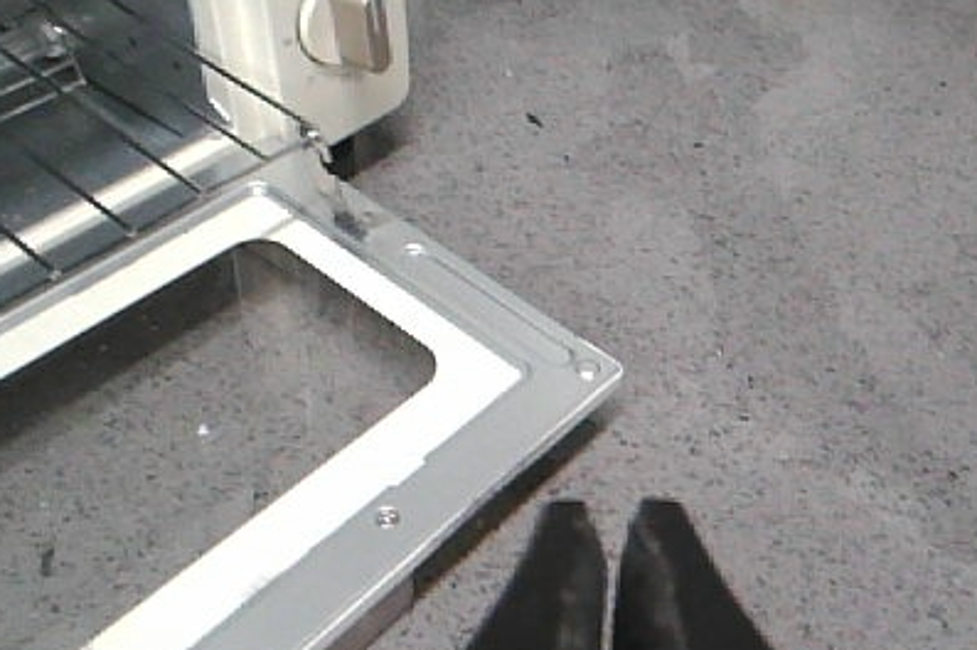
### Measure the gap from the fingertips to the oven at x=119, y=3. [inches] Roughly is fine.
15

